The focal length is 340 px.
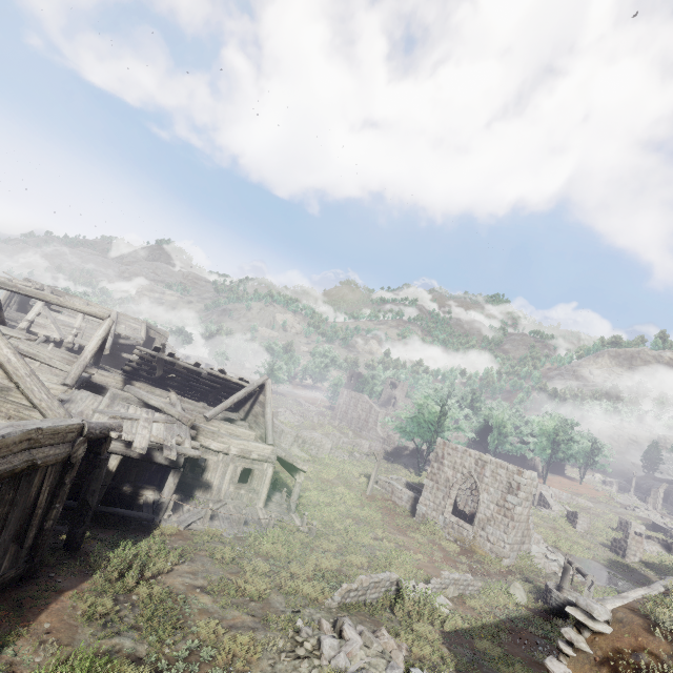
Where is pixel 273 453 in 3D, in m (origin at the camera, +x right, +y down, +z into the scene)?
(-3.28, 6.14, 17.62)

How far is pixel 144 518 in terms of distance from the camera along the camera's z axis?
12.7 m

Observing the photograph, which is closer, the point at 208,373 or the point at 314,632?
the point at 314,632

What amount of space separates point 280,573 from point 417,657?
5131 millimetres

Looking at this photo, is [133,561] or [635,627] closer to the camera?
[635,627]

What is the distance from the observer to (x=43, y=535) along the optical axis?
7.39 metres

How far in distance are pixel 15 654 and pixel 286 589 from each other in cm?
594

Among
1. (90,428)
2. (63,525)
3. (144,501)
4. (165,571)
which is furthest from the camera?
(144,501)

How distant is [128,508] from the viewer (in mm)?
13984

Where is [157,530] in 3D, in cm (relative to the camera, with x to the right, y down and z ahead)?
(-639, 692, 1200)

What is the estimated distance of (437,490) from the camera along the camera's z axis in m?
22.7

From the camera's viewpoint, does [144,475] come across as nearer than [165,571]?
No

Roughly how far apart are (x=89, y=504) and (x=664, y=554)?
38878 millimetres

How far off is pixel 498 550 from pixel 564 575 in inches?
169

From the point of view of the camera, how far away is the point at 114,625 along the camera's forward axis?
22.1ft

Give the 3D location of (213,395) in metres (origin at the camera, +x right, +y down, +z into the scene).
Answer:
(-8.21, 3.98, 22.56)

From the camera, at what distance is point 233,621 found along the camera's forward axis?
780 centimetres

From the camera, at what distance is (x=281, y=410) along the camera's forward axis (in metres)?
54.9

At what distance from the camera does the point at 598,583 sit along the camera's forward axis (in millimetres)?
19766

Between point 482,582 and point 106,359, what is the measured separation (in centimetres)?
3129

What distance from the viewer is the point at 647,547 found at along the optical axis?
2741 cm

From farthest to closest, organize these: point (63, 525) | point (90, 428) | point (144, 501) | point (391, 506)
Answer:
point (391, 506) → point (144, 501) → point (63, 525) → point (90, 428)

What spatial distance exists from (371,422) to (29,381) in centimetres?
4945
